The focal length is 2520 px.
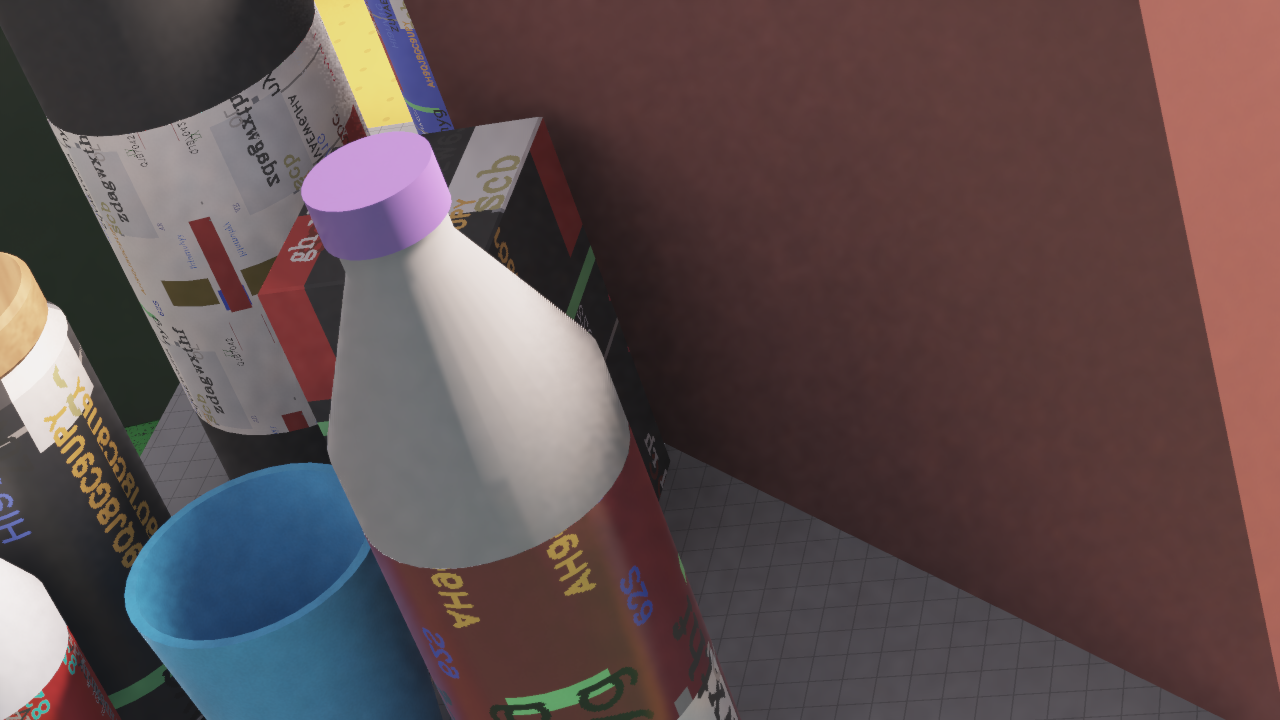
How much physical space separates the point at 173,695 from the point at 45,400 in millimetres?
107

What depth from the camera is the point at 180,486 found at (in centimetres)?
86.1

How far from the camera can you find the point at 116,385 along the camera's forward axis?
2.639 meters

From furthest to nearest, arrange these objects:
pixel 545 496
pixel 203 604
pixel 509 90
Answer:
1. pixel 509 90
2. pixel 203 604
3. pixel 545 496

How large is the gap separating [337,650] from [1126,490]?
20.4 centimetres

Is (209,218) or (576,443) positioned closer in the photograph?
(576,443)

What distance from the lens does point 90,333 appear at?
260.0cm

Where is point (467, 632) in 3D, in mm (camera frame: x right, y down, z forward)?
(-40, 63, 583)

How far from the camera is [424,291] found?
0.549 metres

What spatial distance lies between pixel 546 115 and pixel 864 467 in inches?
5.39

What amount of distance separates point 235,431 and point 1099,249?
338 millimetres

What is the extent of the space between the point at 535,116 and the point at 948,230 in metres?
0.172

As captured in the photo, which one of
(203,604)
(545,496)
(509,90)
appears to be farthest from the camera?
(509,90)

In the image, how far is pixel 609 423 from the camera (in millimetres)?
576

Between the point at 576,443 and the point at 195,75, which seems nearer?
the point at 576,443

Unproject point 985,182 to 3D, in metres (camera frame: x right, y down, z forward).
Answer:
(0.080, -0.041, 0.580)

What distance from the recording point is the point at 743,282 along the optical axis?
69.7 cm

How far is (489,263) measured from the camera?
563 millimetres

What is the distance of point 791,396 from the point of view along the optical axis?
71.6cm

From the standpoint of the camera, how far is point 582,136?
719 mm

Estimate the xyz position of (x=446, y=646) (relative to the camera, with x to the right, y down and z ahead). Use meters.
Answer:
(-0.045, 0.067, 0.591)

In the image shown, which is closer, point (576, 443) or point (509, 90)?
point (576, 443)

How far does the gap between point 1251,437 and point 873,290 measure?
0.374 feet
